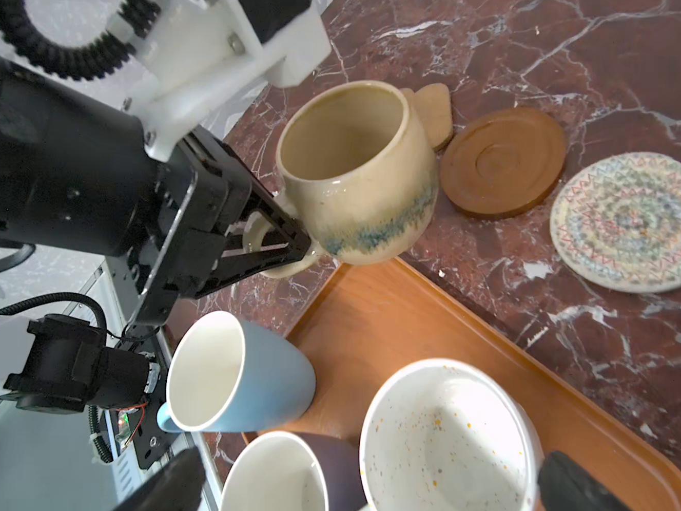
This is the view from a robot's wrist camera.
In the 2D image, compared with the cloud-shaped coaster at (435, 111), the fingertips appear lower.
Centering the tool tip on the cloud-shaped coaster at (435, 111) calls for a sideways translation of 8.3 centimeters to the right.
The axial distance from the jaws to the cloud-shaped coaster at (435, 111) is 35.6 centimeters.
